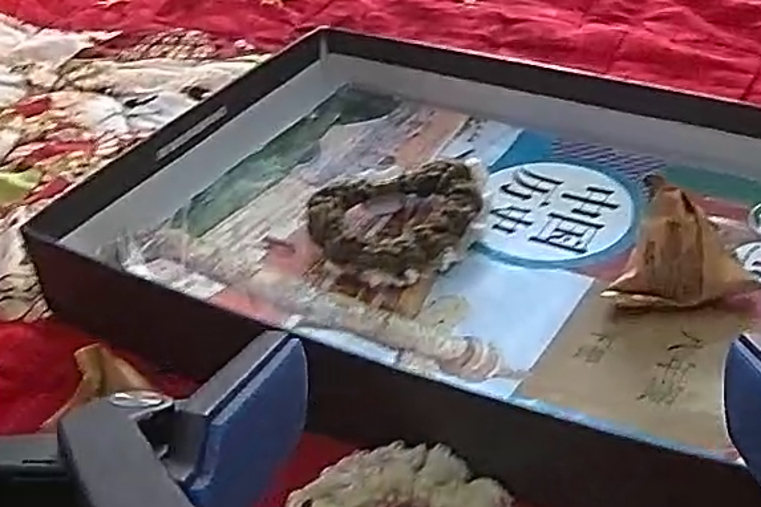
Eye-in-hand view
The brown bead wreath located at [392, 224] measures 6.5 cm across.
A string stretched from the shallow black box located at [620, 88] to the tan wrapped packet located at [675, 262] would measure 12.7 cm.
